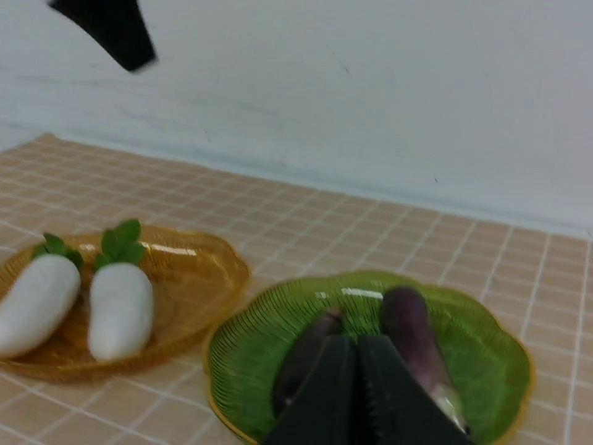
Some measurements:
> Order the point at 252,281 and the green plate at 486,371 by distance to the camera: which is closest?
the green plate at 486,371
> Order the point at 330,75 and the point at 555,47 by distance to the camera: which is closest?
the point at 555,47
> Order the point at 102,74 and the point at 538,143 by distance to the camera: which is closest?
the point at 538,143
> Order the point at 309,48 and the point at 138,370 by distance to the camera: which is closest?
the point at 138,370
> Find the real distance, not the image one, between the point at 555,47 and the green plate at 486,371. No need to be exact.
0.39 meters
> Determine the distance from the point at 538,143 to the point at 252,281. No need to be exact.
0.39 meters
